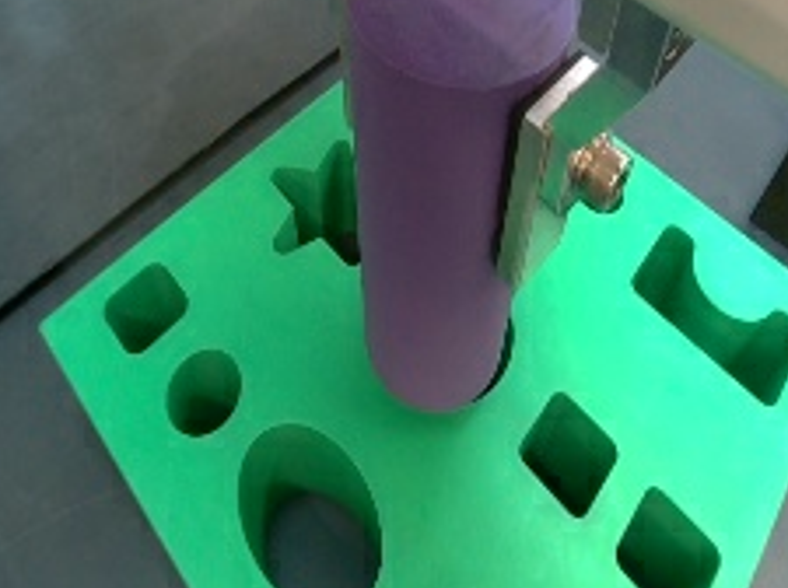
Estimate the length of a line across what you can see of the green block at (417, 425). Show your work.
Physical size ≈ 25.4 cm
Opposite edges: (82, 293), (759, 560)
Apparent size = √((759 - 82)² + (560 - 293)²) = 728 px
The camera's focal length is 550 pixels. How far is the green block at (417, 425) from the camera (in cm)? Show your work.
Distance = focal length × physical size / apparent size = 550 × 25.4 / 728 = 19.2 cm
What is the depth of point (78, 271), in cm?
27.8
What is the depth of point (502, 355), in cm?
22.5
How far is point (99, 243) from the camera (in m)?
0.29
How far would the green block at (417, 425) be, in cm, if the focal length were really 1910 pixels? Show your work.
Distance = focal length × physical size / apparent size = 1910 × 25.4 / 728 = 66.6 cm
